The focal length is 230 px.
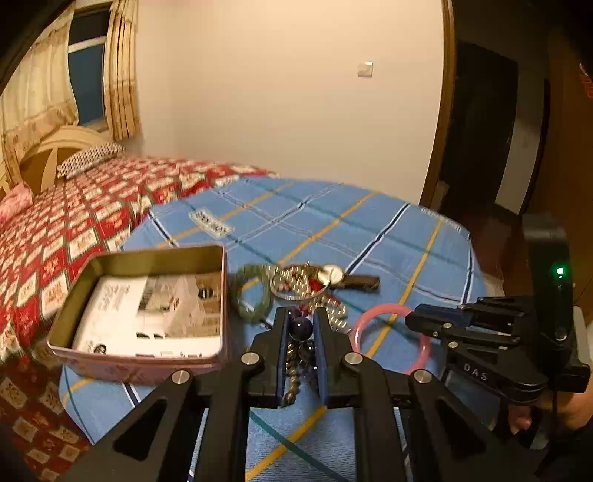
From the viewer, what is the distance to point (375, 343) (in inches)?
8.09

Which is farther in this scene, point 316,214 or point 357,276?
point 316,214

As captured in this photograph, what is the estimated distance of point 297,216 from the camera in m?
0.40

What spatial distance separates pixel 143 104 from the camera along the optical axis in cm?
150.3

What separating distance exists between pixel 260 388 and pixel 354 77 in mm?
1438

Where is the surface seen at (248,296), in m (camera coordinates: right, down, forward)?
(-0.058, 0.047, 0.254)

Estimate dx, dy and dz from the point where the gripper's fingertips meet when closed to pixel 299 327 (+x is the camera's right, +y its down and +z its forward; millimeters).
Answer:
(0, 4, -12)

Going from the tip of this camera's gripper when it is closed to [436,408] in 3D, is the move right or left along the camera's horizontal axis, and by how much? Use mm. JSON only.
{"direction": "right", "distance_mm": 43}

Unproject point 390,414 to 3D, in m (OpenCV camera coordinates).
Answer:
(0.026, 0.046, 0.050)

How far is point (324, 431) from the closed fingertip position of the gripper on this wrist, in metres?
0.10

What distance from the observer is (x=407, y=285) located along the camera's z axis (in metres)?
0.27

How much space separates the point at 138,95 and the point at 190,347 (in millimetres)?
2535

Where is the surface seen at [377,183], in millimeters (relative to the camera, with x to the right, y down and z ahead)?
(483, -441, 1286)

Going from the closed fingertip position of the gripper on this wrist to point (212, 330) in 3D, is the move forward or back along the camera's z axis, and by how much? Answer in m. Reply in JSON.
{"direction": "forward", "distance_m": 0.078}

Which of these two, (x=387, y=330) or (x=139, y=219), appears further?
(x=139, y=219)

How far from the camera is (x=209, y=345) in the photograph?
0.19 m

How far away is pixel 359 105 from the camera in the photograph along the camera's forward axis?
3.507 ft

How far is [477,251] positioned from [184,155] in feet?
9.50

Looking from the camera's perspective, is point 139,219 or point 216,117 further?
point 216,117

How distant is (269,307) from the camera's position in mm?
243

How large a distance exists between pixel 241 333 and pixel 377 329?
0.456 feet

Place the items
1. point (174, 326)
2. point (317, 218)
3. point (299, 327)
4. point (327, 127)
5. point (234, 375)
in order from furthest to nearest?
point (327, 127) → point (317, 218) → point (174, 326) → point (299, 327) → point (234, 375)

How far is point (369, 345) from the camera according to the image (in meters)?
0.20

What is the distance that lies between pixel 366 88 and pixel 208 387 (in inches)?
55.69

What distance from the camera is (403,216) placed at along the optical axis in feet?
1.30

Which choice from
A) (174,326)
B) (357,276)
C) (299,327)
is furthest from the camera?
(357,276)

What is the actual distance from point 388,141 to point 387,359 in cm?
126.2
